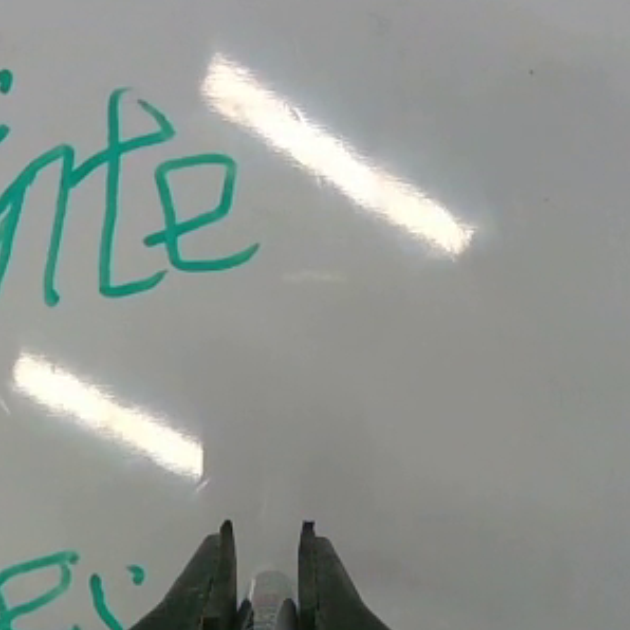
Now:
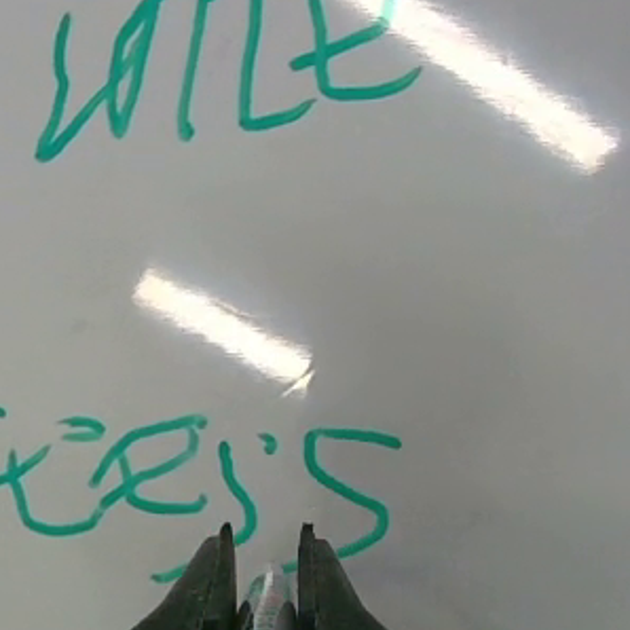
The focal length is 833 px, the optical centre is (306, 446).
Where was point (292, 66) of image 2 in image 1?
[146, 243]
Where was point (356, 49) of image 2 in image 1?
[202, 229]
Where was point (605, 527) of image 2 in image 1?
out of view
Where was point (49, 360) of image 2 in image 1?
out of view
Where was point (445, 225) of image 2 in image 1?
[286, 375]
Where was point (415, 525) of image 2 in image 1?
out of view
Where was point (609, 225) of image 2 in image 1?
[425, 372]
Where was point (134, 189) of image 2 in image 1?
[4, 347]
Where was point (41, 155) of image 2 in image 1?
out of view
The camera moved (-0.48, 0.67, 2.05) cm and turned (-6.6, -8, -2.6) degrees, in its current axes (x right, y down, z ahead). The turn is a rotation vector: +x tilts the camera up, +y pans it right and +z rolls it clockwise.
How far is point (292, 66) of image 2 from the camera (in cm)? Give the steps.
Same point in image 1: (146, 243)
Lens distortion: small
With the camera's turn undone = (146, 243) rotated by (6.6, 8, 2.6) degrees = (272, 137)
Parallax in y = 137 - 66 = 71 px
Pixels from centre = 137 - 446 = -309 px
Depth = (focal length * move down - pixels from centre * move ahead) / parallax = (833 * 0.67 - (-309) * 2.05) / 71 = (558.11 - (-633.45)) / 71 = 1191.56 / 71 = 16.8 cm
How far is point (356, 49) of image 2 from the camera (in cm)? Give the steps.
Same point in image 1: (202, 229)
Lens distortion: small
With the camera's turn undone = (202, 229) rotated by (6.6, 8, 2.6) degrees = (330, 123)
Parallax in y = 123 - 49 = 74 px
Pixels from centre = 123 - 446 = -323 px
Depth = (focal length * move down - pixels from centre * move ahead) / parallax = (833 * 0.67 - (-323) * 2.05) / 74 = (558.11 - (-662.15)) / 74 = 1220.26 / 74 = 16.5 cm
